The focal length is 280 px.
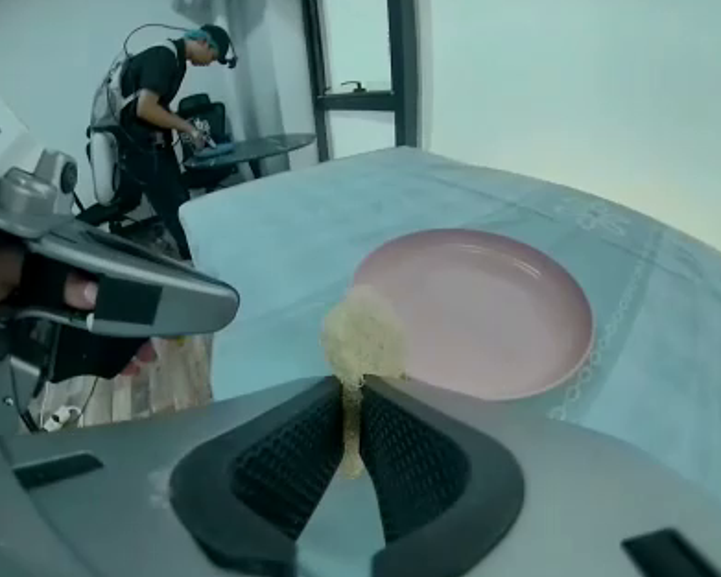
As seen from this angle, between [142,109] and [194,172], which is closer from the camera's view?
[142,109]

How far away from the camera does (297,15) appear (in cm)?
128.1

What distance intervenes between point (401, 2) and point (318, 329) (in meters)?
1.367

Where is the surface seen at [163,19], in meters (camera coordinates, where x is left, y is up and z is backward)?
(1.740, 2.245, -1.380)

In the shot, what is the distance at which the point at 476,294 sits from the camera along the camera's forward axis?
321 mm

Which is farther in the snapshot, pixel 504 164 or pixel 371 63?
pixel 371 63

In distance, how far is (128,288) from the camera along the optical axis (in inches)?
4.00

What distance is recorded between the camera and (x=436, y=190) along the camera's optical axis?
573 mm

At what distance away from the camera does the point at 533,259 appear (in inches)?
12.82

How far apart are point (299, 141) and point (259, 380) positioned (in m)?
1.477

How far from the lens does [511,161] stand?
36.39 inches

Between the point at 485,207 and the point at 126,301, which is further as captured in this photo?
the point at 485,207

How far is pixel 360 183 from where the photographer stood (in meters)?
0.637

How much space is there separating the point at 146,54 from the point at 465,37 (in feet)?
5.153

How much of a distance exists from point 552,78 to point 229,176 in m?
2.410

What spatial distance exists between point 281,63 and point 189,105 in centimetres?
111.6

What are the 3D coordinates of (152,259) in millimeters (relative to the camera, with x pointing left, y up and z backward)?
(111, 12, -127)

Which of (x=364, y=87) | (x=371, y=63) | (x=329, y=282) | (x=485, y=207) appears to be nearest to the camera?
(x=329, y=282)

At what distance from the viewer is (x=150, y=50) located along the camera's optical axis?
35.23 inches

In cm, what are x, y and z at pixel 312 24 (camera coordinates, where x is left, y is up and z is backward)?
(31.8, 172.5, -132.0)

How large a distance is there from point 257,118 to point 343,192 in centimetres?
211.1

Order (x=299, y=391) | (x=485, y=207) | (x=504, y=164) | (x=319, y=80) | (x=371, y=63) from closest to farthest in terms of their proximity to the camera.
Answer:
(x=299, y=391) < (x=485, y=207) < (x=504, y=164) < (x=371, y=63) < (x=319, y=80)

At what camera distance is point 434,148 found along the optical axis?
3.991 feet
